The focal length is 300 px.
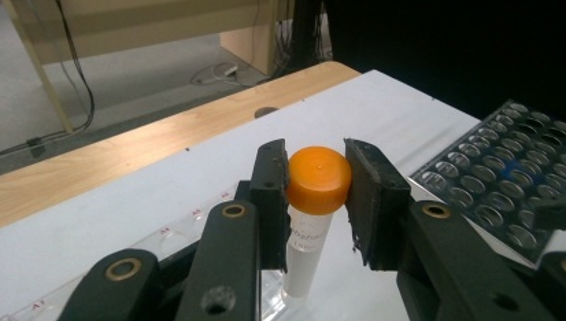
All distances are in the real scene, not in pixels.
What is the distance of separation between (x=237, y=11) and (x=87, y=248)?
1621 millimetres

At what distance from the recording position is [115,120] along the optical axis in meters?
1.522

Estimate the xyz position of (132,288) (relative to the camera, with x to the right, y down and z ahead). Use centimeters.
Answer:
(-2.7, 2.3, 5.4)

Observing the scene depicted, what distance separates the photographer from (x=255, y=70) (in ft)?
6.708

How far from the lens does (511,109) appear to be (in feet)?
1.172

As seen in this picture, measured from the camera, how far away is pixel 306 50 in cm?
148.3

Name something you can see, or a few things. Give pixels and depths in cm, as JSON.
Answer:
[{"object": "metal rack", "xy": [500, 166], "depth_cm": 27.2}]

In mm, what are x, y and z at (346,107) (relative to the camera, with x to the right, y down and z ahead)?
(99, -82, 465)

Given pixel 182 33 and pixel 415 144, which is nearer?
pixel 415 144

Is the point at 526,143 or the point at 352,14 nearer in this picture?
the point at 526,143

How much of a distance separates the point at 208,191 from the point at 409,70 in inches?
42.79

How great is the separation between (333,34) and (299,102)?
1.159 metres

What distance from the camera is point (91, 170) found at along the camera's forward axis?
0.354 metres

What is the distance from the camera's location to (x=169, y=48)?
7.235 ft

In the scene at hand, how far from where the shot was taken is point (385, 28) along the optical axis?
117.4 cm

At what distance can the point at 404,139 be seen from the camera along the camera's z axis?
417 millimetres

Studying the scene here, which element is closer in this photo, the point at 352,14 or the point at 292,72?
the point at 352,14

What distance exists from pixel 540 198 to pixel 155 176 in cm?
36.5
